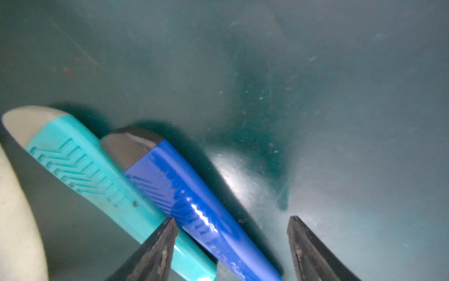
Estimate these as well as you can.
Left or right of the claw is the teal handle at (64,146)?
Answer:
Left
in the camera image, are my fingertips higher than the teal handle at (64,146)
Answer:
No
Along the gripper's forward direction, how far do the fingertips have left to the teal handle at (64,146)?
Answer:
Around 1.0 centimetres
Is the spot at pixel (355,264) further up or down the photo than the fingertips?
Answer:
Down
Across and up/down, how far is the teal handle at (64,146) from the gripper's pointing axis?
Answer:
Left by 9.0 centimetres and up by 4.7 centimetres
